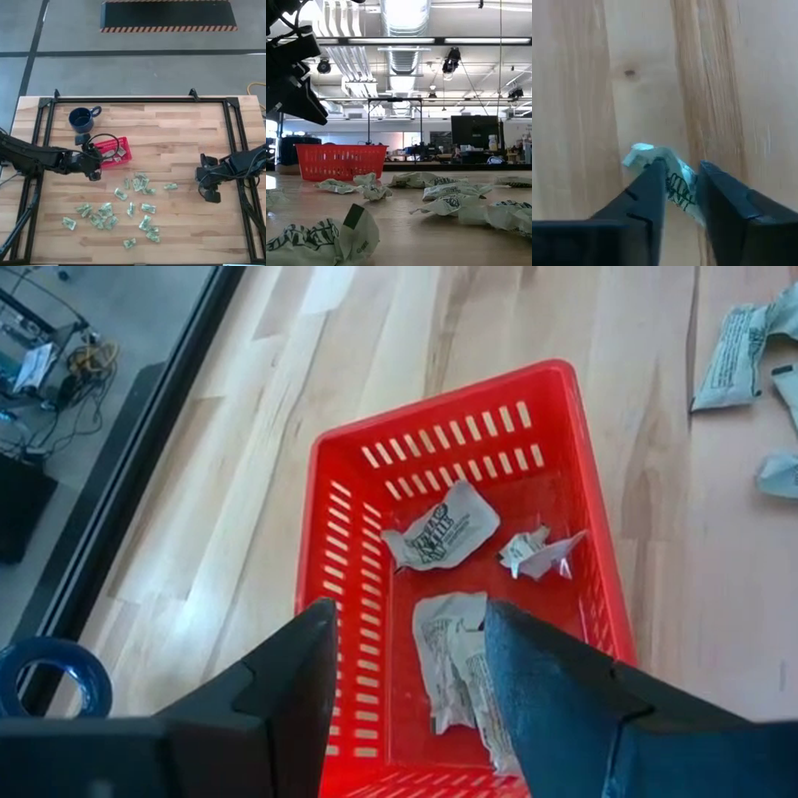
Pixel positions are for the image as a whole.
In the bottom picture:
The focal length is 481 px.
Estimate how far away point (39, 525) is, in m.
2.25
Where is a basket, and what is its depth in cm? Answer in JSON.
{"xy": [358, 562], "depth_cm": 22.0}
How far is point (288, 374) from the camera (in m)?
0.35
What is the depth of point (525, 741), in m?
0.08
